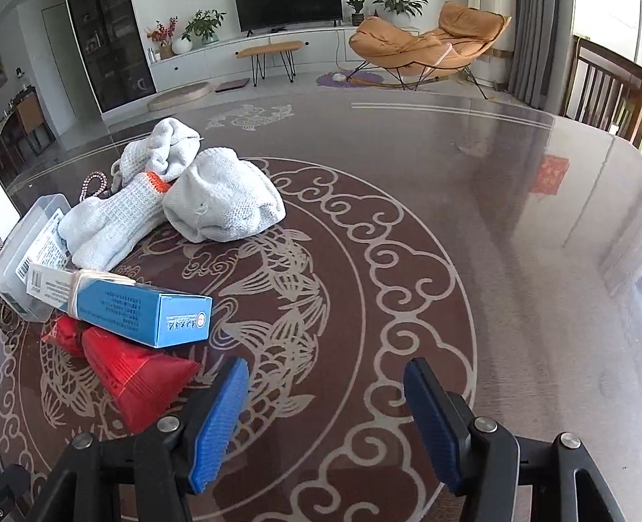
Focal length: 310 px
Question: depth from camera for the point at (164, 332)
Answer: Its depth is about 11.2 cm.

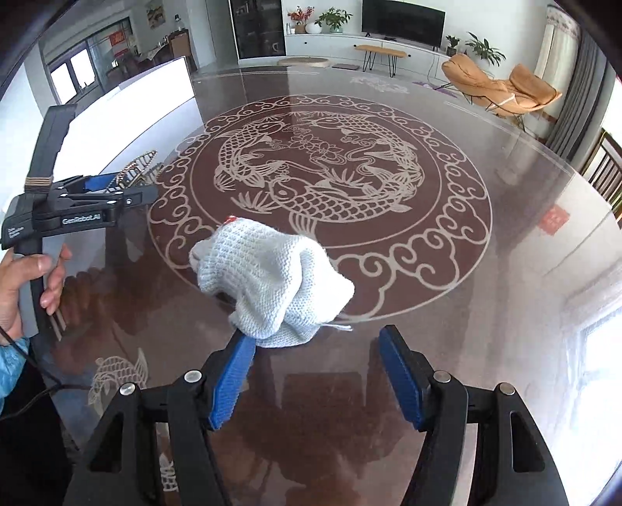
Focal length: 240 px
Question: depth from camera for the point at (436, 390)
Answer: Its depth is about 6.6 cm.

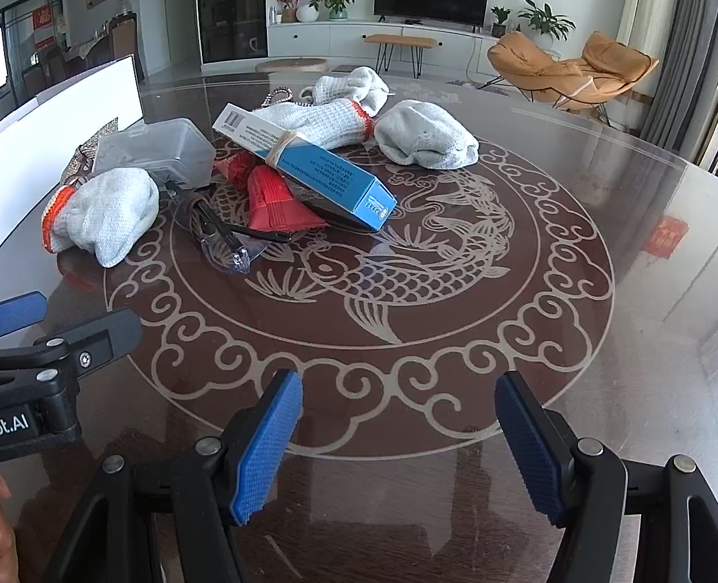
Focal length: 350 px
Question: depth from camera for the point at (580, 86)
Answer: Its depth is about 114.4 cm.

